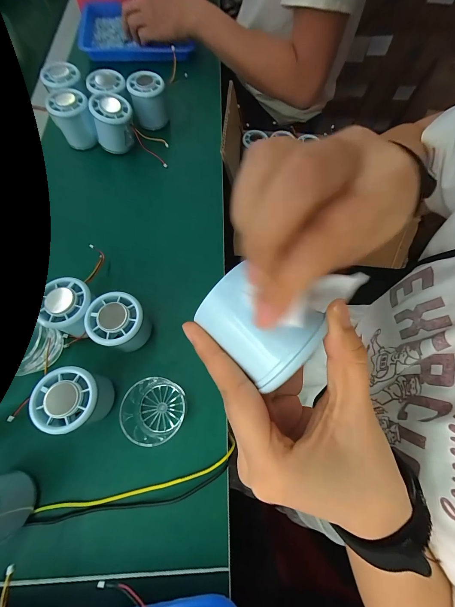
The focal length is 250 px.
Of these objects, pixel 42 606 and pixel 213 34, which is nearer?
pixel 42 606

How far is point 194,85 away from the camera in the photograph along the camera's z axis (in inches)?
17.73

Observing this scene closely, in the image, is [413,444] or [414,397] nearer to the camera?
[413,444]

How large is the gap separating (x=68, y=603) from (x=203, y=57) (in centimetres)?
77.8

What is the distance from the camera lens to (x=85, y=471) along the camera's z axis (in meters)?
0.26

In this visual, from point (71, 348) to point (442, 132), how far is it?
0.44 meters

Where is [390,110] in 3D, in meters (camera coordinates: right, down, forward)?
(0.776, -0.919, 1.188)

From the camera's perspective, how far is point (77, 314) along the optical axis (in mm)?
256

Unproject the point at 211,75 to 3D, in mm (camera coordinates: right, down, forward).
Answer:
(-31, -438, 480)

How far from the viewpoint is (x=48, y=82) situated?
1.250 feet

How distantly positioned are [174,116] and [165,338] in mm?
386

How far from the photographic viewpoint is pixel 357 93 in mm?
1115

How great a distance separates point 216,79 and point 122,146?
0.25 metres

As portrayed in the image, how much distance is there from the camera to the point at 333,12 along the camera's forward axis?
0.36m

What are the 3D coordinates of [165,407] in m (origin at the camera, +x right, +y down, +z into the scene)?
(-0.069, 0.116, 0.279)

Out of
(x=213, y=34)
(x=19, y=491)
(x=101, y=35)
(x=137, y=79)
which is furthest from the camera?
(x=101, y=35)

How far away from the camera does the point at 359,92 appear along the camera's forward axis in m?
1.11

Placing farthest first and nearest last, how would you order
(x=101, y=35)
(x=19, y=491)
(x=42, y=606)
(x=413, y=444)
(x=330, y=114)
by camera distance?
(x=330, y=114) → (x=101, y=35) → (x=19, y=491) → (x=42, y=606) → (x=413, y=444)

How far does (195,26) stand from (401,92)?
1152 millimetres

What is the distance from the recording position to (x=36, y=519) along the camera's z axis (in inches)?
9.29

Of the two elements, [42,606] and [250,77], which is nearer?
[42,606]

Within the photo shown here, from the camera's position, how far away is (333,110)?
1119mm

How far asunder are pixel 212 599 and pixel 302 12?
69.9 centimetres
